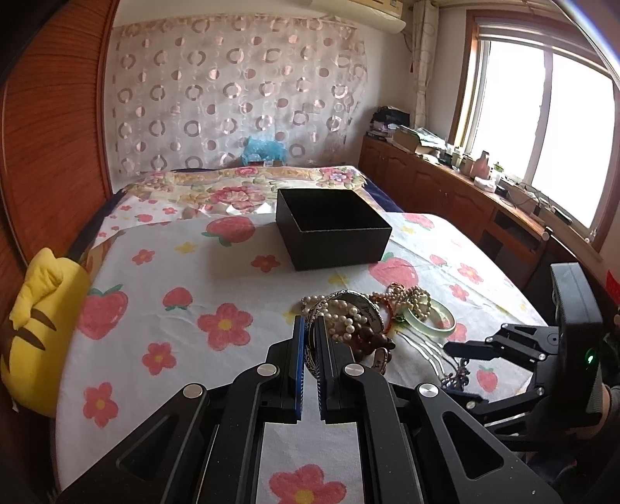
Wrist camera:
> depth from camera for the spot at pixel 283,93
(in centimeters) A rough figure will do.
Approx. 164 cm
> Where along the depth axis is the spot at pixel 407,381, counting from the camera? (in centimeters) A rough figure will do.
Approx. 19 cm
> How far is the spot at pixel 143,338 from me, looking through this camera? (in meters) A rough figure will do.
Approx. 0.18 m
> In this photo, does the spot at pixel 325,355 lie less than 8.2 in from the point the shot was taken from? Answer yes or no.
Yes
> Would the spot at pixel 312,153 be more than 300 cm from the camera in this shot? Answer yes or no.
No
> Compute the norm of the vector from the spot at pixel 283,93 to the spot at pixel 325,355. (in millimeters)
Approx. 2161 mm
